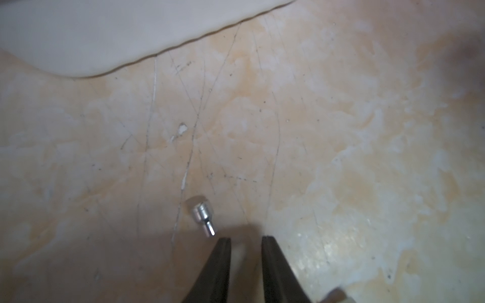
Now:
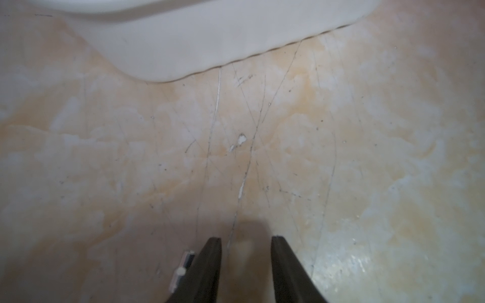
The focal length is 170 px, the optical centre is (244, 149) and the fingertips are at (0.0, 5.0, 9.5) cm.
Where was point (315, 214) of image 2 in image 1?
[261, 195]
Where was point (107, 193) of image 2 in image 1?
[34, 202]
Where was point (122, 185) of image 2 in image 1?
[51, 192]
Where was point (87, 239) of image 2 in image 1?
[12, 255]
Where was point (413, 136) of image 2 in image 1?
[353, 109]
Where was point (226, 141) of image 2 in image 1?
[166, 133]
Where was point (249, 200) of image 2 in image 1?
[193, 189]
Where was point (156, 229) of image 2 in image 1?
[93, 233]
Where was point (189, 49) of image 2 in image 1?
[103, 36]
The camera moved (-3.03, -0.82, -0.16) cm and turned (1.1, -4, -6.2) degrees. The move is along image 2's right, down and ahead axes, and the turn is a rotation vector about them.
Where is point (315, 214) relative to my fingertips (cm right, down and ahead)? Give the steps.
In image 1: (261, 195)
Lens distortion: small
Without the rotation = (261, 195) rotated by (-1.1, 4, 6.2) degrees = (268, 201)
Parallax in x = 268 - 315 = -47 px
Pixels from centre = 268 - 244 = 24 px
Depth = (focal length · move right - pixels from centre · move ahead) / parallax = (170 · (-3.03) - 24 · (-0.16)) / (-47) = (-515.1 - (-3.84)) / (-47) = -511.26 / (-47) = 10.9 cm
Right of the camera ≈ 4.5 cm
Down from the camera ≈ 3.9 cm
Offset = (right, down, depth) - fingertips = (4.5, 3.9, 10.9) - (0.0, 5.0, 9.5) = (4.5, -1.1, 1.4) cm
Is that point where the fingertips would close? no
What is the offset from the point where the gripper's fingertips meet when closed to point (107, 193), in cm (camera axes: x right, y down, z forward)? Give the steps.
In image 1: (34, 202)
Lens distortion: small
Without the rotation = (34, 202) rotated by (-1.1, 4, 6.2) degrees = (57, 181)
Parallax in x = 57 - 107 = -50 px
Pixels from centre = 57 - 244 = -187 px
Depth = (focal length · move right - pixels from centre · move ahead) / parallax = (170 · (-3.03) - (-187) · (-0.16)) / (-50) = (-515.1 - 29.92) / (-50) = -545.02 / (-50) = 10.9 cm
Right of the camera ≈ -8.8 cm
Down from the camera ≈ 2.6 cm
Offset = (right, down, depth) - fingertips = (-8.8, 2.6, 10.9) - (0.0, 5.0, 9.5) = (-8.8, -2.4, 1.4) cm
Is that point where the fingertips would close? no
